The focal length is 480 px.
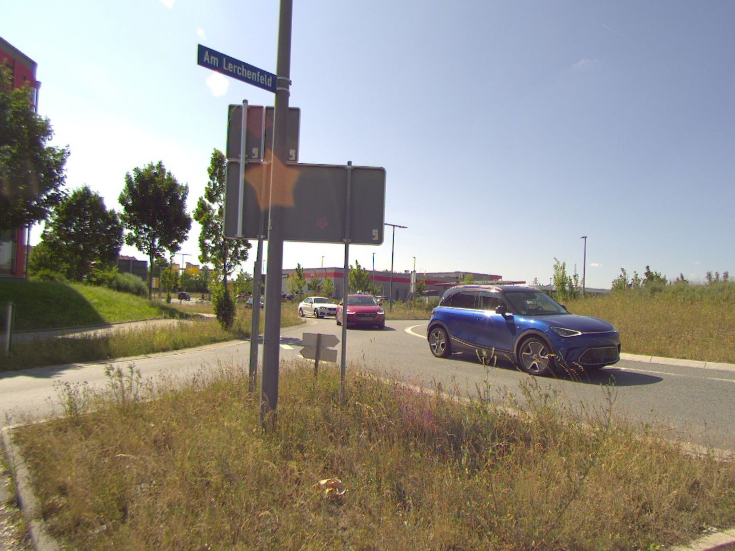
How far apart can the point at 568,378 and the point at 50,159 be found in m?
15.8

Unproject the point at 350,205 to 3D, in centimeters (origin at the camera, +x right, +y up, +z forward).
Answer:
(-20, 80, 578)

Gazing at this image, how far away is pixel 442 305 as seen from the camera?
11.1m

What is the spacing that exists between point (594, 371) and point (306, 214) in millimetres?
6212

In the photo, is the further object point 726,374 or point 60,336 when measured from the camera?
point 60,336

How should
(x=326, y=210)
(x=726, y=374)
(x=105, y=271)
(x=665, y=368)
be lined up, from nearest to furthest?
(x=326, y=210), (x=726, y=374), (x=665, y=368), (x=105, y=271)

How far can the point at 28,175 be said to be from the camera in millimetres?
13683

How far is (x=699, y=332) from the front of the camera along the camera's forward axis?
1290 cm

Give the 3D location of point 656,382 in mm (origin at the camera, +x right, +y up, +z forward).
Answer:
(4700, -1669, 7905)

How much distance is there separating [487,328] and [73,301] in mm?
16773

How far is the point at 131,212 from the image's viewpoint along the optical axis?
28.1 m

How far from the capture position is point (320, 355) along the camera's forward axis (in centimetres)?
612

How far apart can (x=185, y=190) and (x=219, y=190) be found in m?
24.3

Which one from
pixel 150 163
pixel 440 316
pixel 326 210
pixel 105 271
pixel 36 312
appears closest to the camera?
pixel 326 210

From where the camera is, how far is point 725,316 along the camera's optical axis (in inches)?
554

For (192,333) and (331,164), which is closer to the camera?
(331,164)

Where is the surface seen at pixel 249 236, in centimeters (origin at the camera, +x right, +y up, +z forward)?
(-138, 44, 564)

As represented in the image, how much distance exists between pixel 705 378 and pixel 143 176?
88.0ft

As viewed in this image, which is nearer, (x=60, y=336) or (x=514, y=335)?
(x=514, y=335)

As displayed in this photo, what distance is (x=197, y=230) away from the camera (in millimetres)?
16684

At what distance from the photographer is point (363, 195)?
5.76 meters

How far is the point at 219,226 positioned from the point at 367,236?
1.75 meters

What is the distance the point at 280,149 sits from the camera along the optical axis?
4.08 m
